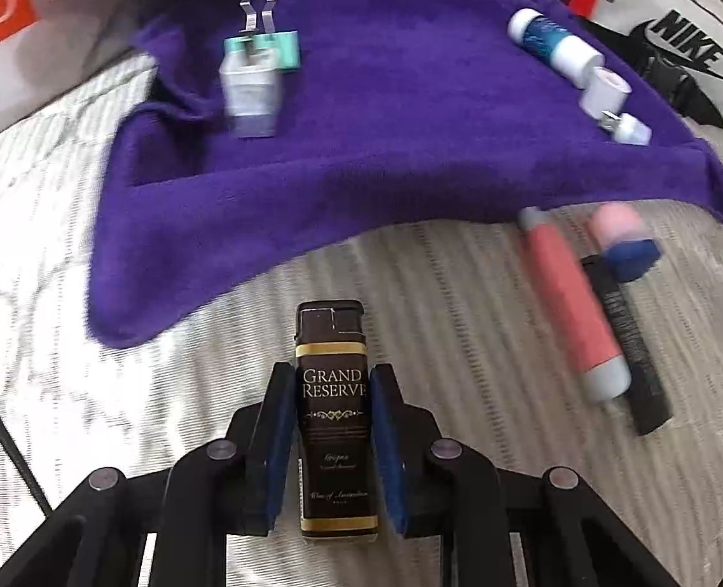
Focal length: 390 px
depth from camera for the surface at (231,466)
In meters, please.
0.070

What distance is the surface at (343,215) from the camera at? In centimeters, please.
14.1

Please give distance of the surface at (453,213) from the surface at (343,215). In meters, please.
0.048

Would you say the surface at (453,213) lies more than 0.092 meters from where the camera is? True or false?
true

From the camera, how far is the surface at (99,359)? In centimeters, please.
12.2

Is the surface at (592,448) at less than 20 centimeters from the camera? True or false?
true

